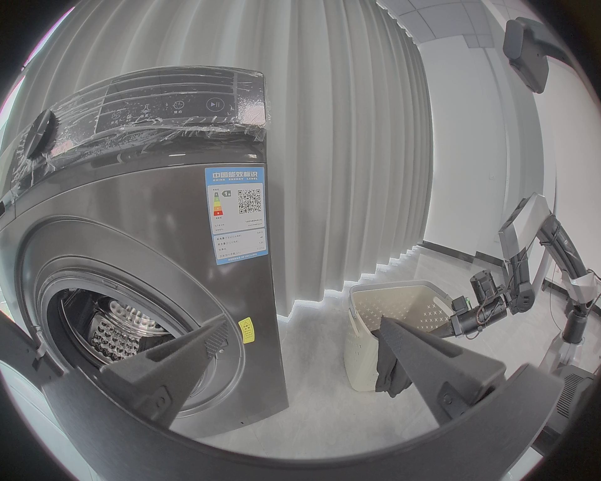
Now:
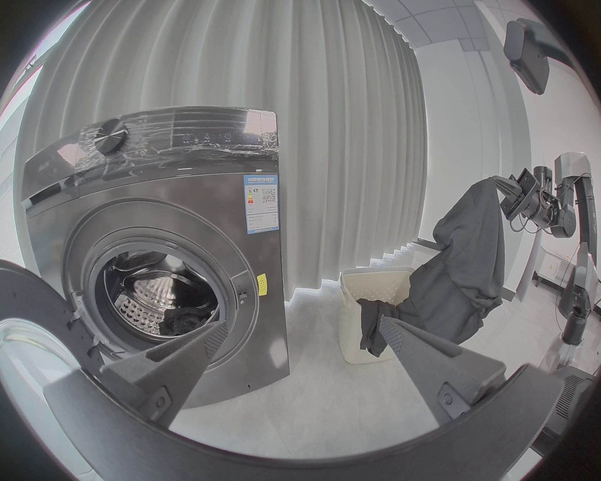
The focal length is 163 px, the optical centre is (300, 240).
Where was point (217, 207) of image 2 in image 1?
[163, 225]
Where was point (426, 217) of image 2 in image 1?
[431, 218]
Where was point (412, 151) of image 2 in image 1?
[419, 149]
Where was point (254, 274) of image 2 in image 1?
[234, 319]
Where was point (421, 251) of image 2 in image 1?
[426, 255]
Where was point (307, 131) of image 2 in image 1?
[308, 122]
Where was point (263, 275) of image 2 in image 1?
[247, 319]
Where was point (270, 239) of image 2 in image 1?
[254, 269]
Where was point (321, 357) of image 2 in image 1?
[324, 384]
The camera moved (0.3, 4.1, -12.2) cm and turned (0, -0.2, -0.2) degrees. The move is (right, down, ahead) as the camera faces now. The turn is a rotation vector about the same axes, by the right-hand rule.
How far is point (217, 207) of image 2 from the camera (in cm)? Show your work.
In image 1: (163, 225)
Lens distortion: too large to triangulate
Estimated depth ≈ 25.9 cm
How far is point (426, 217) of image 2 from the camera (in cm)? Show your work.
In image 1: (431, 218)
Lens distortion: too large to triangulate
Estimated depth ≈ 184.8 cm
